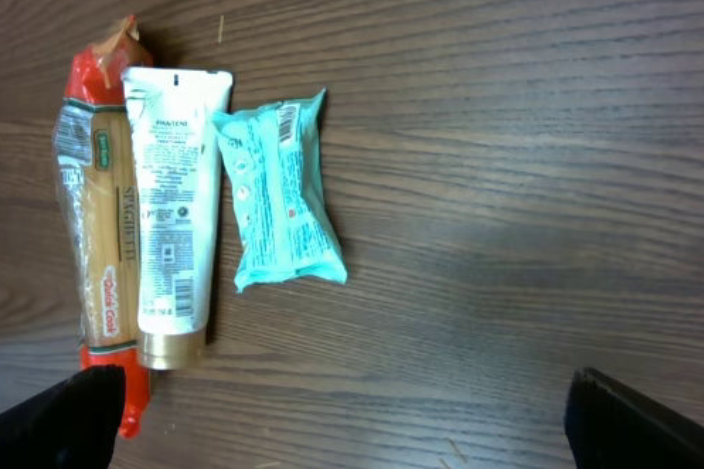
Looking at the gripper, is the black barcode at column 183, row 282 off to its left or its right?

left

What's the along-axis gap between the gripper tips and the black barcode at column 183, row 282 (cm)? Just the number.

20

